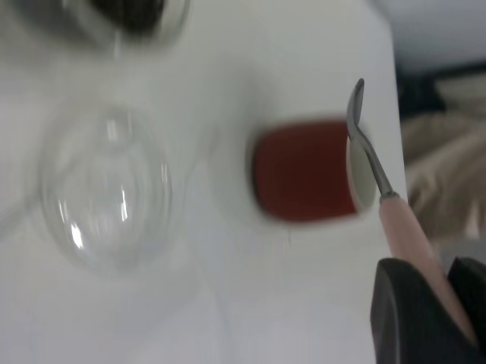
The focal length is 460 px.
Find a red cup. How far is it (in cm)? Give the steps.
Location: (313, 174)
Edge pixels: (305, 122), (319, 219)
Size in pixels = √((319 - 305)² + (219 - 122)²) = 98 px
True size ≈ 8.6 cm
Distance = focal length × true size / size in pixels = 460 × 8.6 / 98 = 40.4 cm
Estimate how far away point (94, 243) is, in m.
0.265
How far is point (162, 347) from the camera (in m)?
0.304
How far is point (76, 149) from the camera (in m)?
0.260
